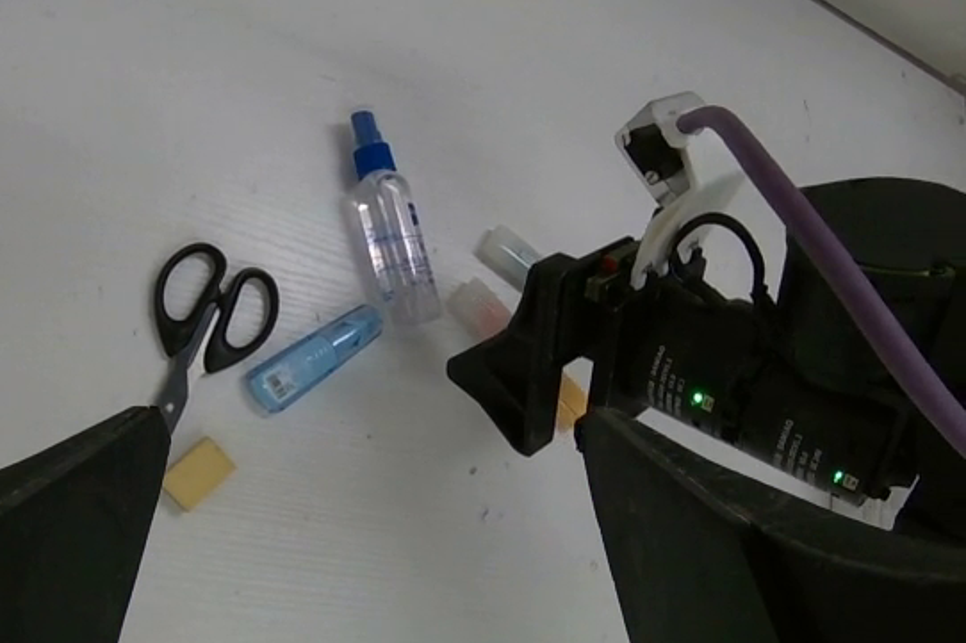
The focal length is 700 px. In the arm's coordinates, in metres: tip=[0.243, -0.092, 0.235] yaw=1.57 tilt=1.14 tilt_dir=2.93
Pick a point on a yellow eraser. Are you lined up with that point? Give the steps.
Yellow eraser: at (200, 472)
Going straight down, the gripper lands at: (203, 458)
Error right in the picture ~ -0.002 m
Error up in the picture ~ -0.007 m
Picture right, in the arm's axes = (cos(yaw), sin(yaw)) = (cos(1.57), sin(1.57)) = (0.001, 1.000)
Picture up, in the arm's axes = (-sin(yaw), cos(yaw)) = (-1.000, 0.001)
Move = error right * picture right + error up * picture up = -0.002 * (0.001, 1.000) + (-0.007) * (-1.000, 0.001) = (0.007, -0.002) m
Target = tip + move = (0.243, -0.092) + (0.007, -0.002) = (0.250, -0.094) m
Length of the move = sqrt(0.007**2 + (-0.002)**2) = 0.007 m
Lined up (within 0.02 m)? 0.007 < 0.02, so yes
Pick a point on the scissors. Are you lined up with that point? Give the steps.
Scissors: at (184, 335)
Going straight down, the gripper lands at: (203, 458)
Error right in the picture ~ -0.013 m
Error up in the picture ~ 0.062 m
Picture right, in the arm's axes = (cos(yaw), sin(yaw)) = (cos(1.57), sin(1.57)) = (0.001, 1.000)
Picture up, in the arm's axes = (-sin(yaw), cos(yaw)) = (-1.000, 0.001)
Move = error right * picture right + error up * picture up = -0.013 * (0.001, 1.000) + 0.062 * (-1.000, 0.001) = (-0.062, -0.013) m
Target = tip + move = (0.243, -0.092) + (-0.062, -0.013) = (0.181, -0.105) m
Length of the move = sqrt((-0.062)**2 + (-0.013)**2) = 0.063 m
Lined up (within 0.02 m)? 0.063 >= 0.02, so no
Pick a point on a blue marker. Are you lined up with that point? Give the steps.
Blue marker: at (294, 371)
Going straight down, the gripper lands at: (203, 458)
Error right in the picture ~ 0.044 m
Error up in the picture ~ 0.046 m
Picture right, in the arm's axes = (cos(yaw), sin(yaw)) = (cos(1.57), sin(1.57)) = (0.001, 1.000)
Picture up, in the arm's axes = (-sin(yaw), cos(yaw)) = (-1.000, 0.001)
Move = error right * picture right + error up * picture up = 0.044 * (0.001, 1.000) + 0.046 * (-1.000, 0.001) = (-0.046, 0.044) m
Target = tip + move = (0.243, -0.092) + (-0.046, 0.044) = (0.197, -0.048) m
Length of the move = sqrt((-0.046)**2 + 0.044**2) = 0.064 m
Lined up (within 0.02 m)? 0.064 >= 0.02, so no
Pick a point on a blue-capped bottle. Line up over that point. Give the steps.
Blue-capped bottle: at (389, 250)
Going straight down, the gripper lands at: (203, 458)
Error right in the picture ~ 0.094 m
Error up in the picture ~ 0.116 m
Picture right, in the arm's axes = (cos(yaw), sin(yaw)) = (cos(1.57), sin(1.57)) = (0.001, 1.000)
Picture up, in the arm's axes = (-sin(yaw), cos(yaw)) = (-1.000, 0.001)
Move = error right * picture right + error up * picture up = 0.094 * (0.001, 1.000) + 0.116 * (-1.000, 0.001) = (-0.116, 0.094) m
Target = tip + move = (0.243, -0.092) + (-0.116, 0.094) = (0.127, 0.002) m
Length of the move = sqrt((-0.116)**2 + 0.094**2) = 0.149 m
Lined up to begin with (within 0.02 m)? 0.149 >= 0.02, so no
